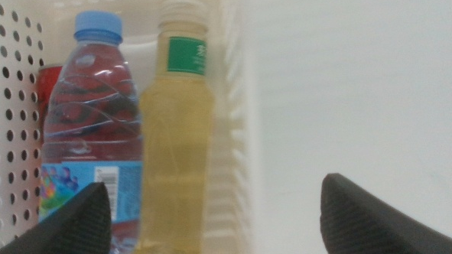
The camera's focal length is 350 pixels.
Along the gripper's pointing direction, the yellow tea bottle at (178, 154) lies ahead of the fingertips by 12 cm.
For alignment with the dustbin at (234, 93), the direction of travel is right.
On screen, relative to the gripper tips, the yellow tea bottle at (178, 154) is higher.
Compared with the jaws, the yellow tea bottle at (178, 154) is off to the left.
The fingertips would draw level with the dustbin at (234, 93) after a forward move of 20 cm.
